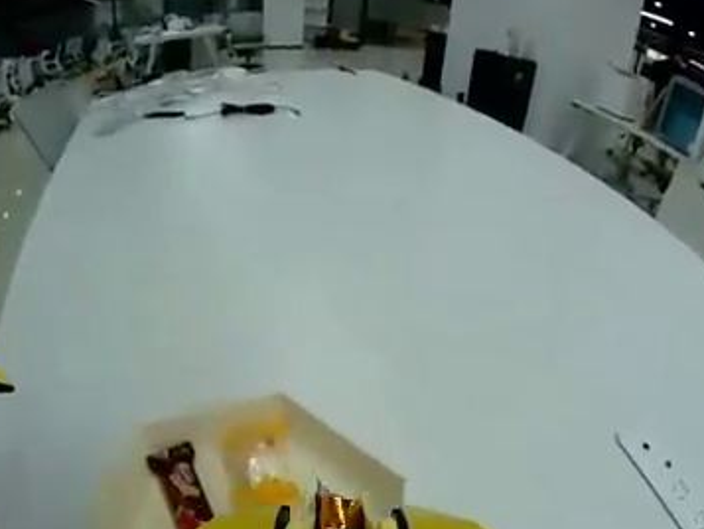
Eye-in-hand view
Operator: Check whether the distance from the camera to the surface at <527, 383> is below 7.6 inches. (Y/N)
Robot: N
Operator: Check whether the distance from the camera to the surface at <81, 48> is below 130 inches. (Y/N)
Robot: N
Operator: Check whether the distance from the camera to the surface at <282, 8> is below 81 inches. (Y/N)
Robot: N
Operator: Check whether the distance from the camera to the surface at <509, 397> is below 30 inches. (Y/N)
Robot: Y
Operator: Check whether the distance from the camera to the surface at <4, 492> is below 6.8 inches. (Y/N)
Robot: N
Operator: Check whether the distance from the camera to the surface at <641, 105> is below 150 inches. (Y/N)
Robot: Y
